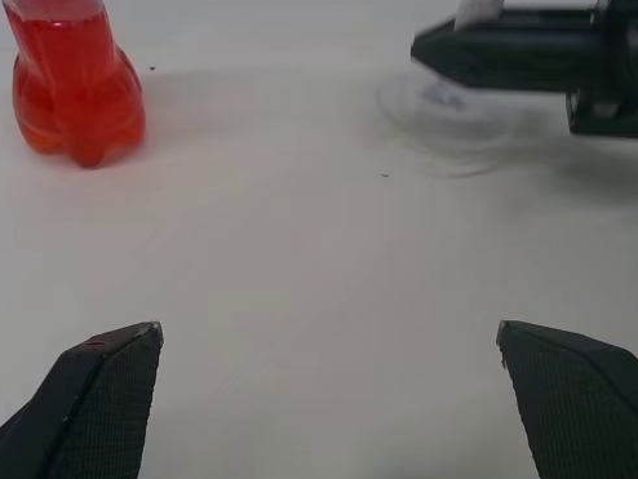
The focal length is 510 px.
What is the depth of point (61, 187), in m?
0.232
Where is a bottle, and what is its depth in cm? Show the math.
Pixel: (76, 89)
Edges: (12, 77), (129, 63)
Size in the image = √((129 − 12)² + (77 − 63)²) = 118 px
Actual size ≈ 4.9 cm
Depth = focal length × actual size ÷ size in the image = 510 × 4.9 ÷ 118 = 21.2 cm
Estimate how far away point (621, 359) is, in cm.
7.5
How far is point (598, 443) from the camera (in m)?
0.072
